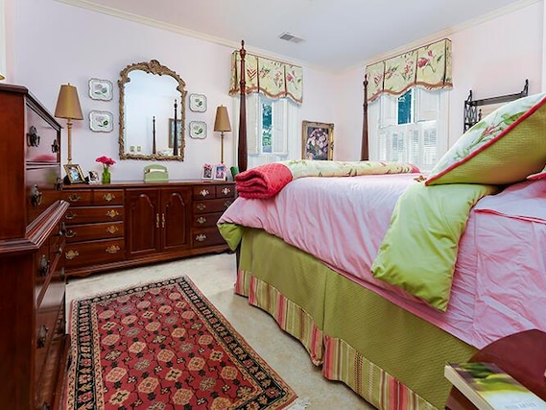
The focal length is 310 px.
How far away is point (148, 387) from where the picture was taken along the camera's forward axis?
53.0 inches

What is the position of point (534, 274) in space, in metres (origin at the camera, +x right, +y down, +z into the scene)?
(0.65, 0.17, 0.78)

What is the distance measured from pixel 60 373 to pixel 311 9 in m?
3.51

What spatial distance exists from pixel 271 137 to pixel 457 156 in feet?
11.7

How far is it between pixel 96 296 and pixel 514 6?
4.56 metres

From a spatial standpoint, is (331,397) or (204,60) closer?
(331,397)

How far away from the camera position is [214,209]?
331 cm

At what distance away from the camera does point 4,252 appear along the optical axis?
2.15 feet

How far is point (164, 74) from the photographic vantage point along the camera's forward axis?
135 inches

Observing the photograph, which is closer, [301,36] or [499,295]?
[499,295]

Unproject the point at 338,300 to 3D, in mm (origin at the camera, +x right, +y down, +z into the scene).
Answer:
(299, 436, 1422)

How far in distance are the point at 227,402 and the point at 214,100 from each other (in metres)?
3.37

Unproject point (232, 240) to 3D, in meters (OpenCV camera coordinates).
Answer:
(-0.29, 0.26, 2.23)

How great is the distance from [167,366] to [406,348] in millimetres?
1091

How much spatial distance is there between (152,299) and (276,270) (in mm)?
984

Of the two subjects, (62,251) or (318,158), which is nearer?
(62,251)

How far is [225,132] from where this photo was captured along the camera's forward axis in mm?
3793

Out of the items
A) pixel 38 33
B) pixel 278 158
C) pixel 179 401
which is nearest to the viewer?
pixel 179 401

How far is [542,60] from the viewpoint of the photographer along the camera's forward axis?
9.33 feet

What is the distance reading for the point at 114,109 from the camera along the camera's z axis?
319 cm

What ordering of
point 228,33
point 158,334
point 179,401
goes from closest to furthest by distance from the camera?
point 179,401, point 158,334, point 228,33

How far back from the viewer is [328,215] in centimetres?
149

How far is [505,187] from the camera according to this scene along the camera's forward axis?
1024 millimetres
